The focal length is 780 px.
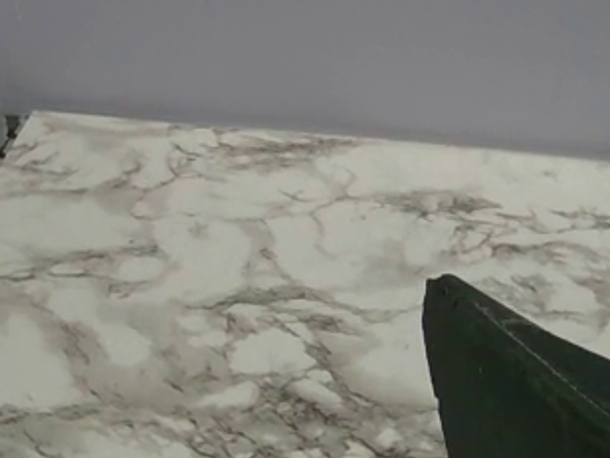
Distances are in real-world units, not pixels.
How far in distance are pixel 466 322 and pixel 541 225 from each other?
55.1cm

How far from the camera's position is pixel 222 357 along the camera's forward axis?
537 mm

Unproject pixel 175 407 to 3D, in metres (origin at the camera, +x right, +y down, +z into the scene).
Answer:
(-0.086, 0.117, 0.508)

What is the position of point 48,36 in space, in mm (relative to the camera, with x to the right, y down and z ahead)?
(-236, -176, 687)

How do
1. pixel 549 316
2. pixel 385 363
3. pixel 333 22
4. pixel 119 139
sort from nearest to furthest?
1. pixel 385 363
2. pixel 549 316
3. pixel 333 22
4. pixel 119 139

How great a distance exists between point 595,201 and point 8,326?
0.48 meters

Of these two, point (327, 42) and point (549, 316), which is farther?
point (327, 42)

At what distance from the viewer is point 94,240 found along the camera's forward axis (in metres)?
0.61

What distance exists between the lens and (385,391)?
0.53 meters

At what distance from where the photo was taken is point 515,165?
27.71 inches

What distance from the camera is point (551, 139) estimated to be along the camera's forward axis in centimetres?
71.6

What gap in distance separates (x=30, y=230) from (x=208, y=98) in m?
0.21

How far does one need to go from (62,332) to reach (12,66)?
0.993ft

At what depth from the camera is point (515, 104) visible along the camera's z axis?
0.69m

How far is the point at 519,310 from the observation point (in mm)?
584

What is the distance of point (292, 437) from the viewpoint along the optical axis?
0.50 metres

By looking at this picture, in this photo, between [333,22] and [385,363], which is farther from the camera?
[333,22]

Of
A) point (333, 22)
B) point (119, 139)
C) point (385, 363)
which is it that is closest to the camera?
point (385, 363)

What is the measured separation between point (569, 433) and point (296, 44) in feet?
2.01

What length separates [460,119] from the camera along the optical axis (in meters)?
0.71

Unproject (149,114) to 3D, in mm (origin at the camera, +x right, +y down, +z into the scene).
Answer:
(-150, -111, 736)

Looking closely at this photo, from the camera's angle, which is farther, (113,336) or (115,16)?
(115,16)

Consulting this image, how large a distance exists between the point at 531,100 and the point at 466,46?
0.08 metres
